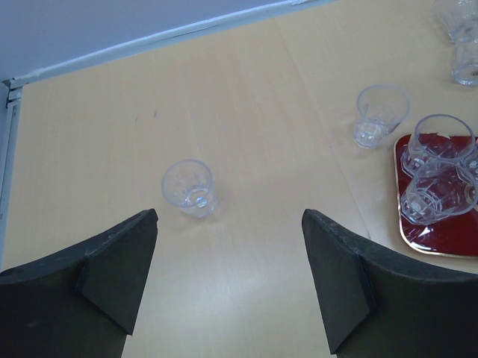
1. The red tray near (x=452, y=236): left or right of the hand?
right
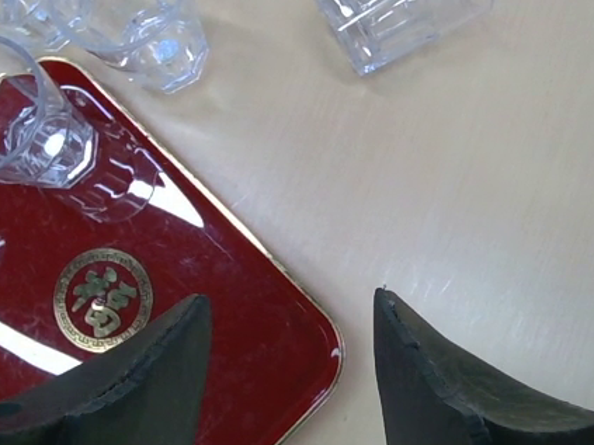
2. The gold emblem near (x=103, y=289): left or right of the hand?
left
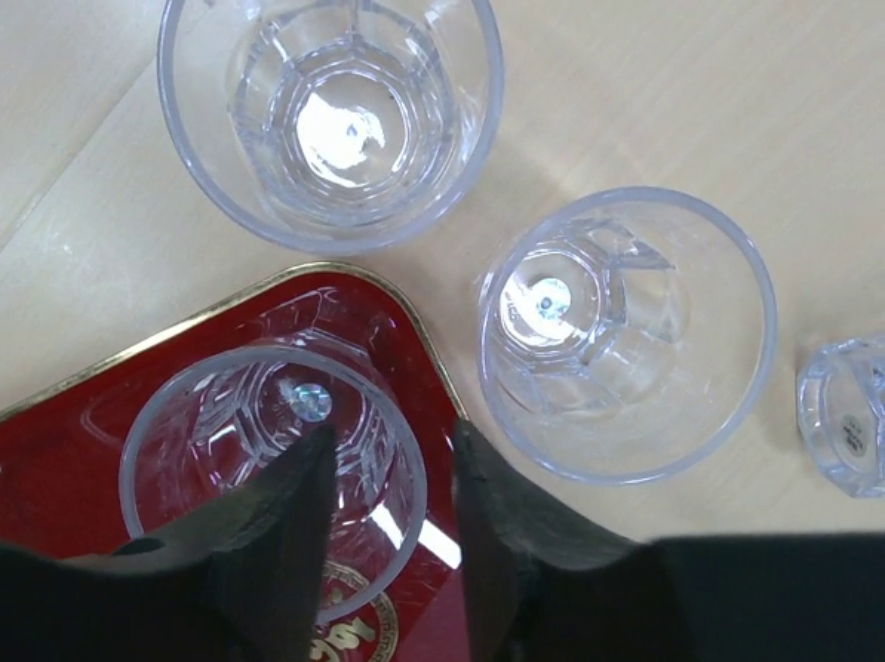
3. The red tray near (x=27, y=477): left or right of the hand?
left
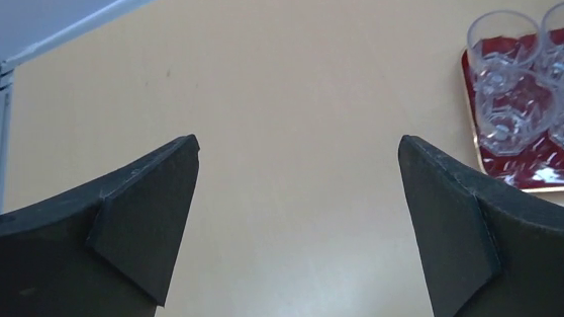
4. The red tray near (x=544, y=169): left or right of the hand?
right
